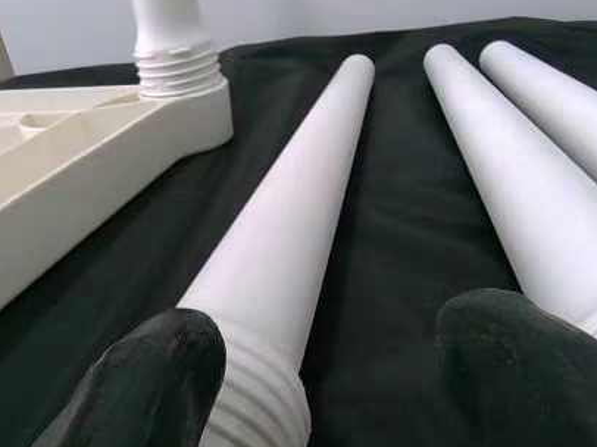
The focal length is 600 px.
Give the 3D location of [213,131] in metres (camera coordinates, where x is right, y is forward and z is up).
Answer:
(-0.052, 0.369, 0.056)

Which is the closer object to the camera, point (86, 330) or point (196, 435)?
point (196, 435)

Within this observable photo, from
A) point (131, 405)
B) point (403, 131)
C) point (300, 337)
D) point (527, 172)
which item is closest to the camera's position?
point (131, 405)

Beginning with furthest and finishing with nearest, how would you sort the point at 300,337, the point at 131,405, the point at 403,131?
the point at 403,131, the point at 300,337, the point at 131,405

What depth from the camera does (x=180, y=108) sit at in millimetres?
344

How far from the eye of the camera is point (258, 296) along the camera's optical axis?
0.158m

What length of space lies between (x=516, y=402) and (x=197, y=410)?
0.043 m

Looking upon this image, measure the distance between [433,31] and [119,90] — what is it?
304mm

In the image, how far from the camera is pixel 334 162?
271 millimetres

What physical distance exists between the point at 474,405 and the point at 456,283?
0.123m

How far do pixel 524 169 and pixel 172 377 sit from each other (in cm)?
19.0

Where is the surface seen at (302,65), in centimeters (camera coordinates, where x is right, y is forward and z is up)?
(0.3, 52.1, 13.5)

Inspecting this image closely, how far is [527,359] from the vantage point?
73 mm

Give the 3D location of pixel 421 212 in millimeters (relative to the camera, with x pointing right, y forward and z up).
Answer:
(53, 260, 4)

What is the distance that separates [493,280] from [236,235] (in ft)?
0.296

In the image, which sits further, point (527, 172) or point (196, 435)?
point (527, 172)

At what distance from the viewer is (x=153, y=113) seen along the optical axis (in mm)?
320

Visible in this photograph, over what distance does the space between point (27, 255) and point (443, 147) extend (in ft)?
0.729

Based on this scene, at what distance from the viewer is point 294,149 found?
0.915 feet

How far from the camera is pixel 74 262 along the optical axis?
0.821 ft

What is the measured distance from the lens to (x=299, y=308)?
0.165 meters

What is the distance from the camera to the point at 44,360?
7.34 inches

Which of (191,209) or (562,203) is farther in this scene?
(191,209)
